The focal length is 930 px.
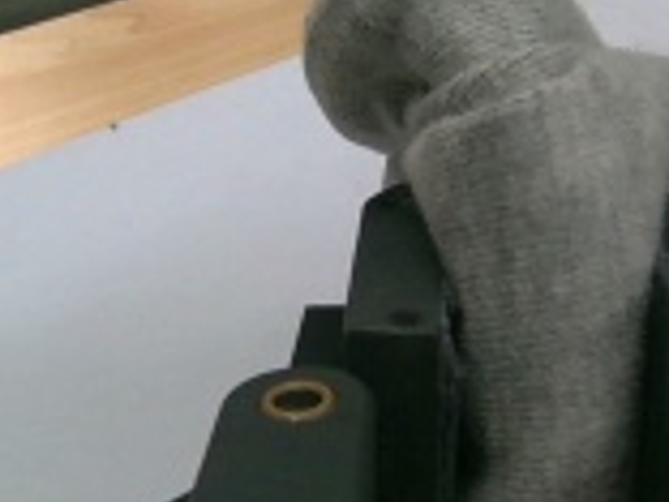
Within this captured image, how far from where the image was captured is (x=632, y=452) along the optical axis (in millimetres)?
88

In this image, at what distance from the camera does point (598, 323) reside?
8.5 cm

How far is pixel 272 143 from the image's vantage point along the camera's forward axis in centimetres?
38.7

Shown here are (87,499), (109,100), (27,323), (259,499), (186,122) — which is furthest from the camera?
(109,100)

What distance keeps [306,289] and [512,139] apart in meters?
0.253

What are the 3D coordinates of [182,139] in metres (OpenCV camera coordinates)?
(-0.060, -0.045, 0.382)

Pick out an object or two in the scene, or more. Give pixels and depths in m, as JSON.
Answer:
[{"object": "cloth", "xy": [546, 263], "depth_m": 0.085}]

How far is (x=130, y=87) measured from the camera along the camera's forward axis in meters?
0.433

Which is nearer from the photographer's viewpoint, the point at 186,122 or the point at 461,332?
the point at 461,332

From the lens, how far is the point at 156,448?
0.287 m

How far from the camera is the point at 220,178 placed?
1.211 feet

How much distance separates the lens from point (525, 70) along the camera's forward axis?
0.087m

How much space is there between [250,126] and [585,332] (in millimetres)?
318

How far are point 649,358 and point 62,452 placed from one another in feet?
0.760

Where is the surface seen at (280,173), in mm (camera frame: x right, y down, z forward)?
(-20, -31, 374)

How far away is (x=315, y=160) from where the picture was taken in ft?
1.252

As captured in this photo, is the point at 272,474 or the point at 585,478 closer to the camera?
the point at 272,474

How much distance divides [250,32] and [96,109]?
95 mm
